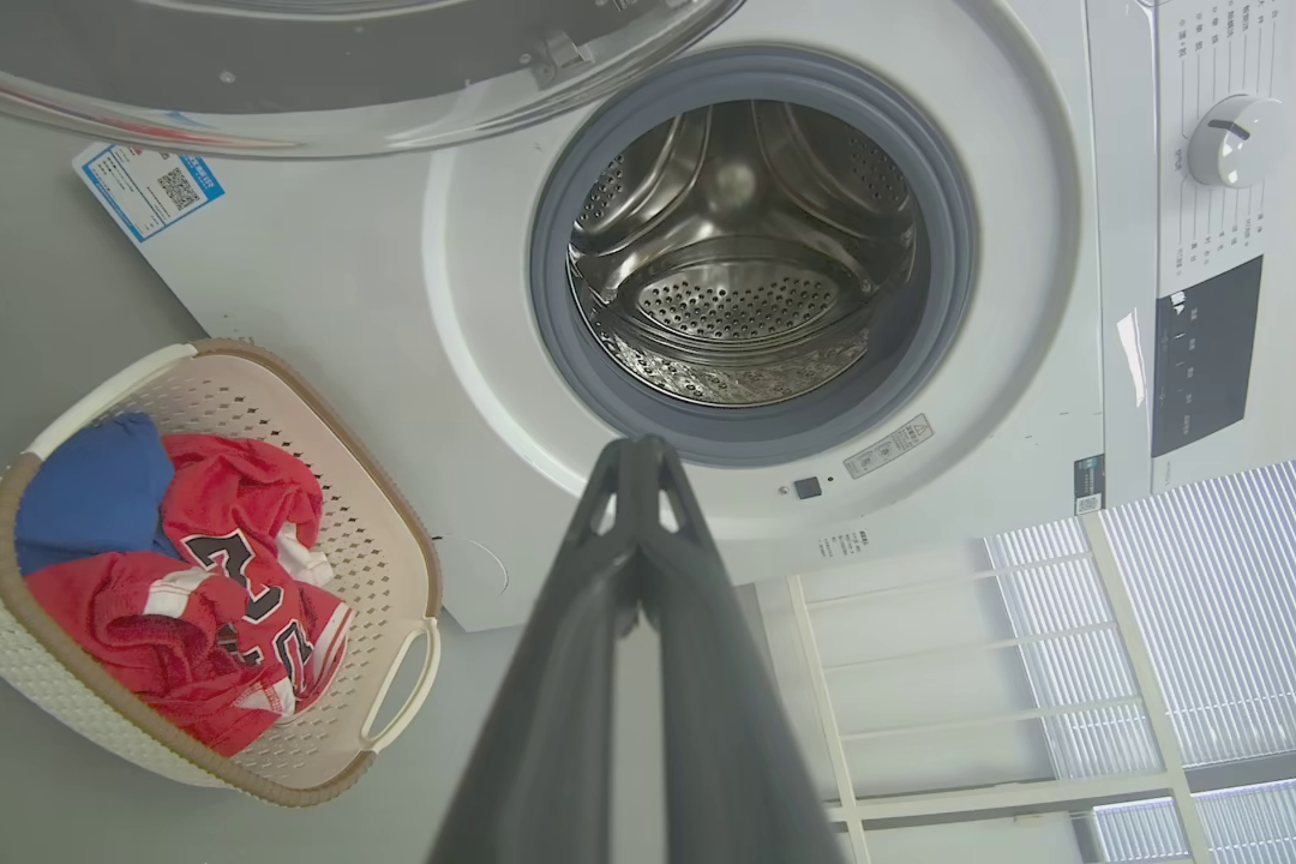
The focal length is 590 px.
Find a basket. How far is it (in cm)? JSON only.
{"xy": [216, 388], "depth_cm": 44.7}
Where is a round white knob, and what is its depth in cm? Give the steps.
Pixel: (1235, 139)
Edges: (1230, 186), (1241, 95)
Apparent size = sqrt((1241 - 1230)**2 + (186 - 95)**2) = 92 px
Real size ~ 5.6 cm
Distance from the camera = focal length * real size / apparent size = 590 * 5.6 / 92 = 35.9 cm
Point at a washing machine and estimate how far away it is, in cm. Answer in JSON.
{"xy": [792, 235], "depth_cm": 78.8}
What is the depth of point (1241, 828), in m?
1.46
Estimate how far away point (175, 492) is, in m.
0.41
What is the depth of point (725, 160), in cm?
76.2
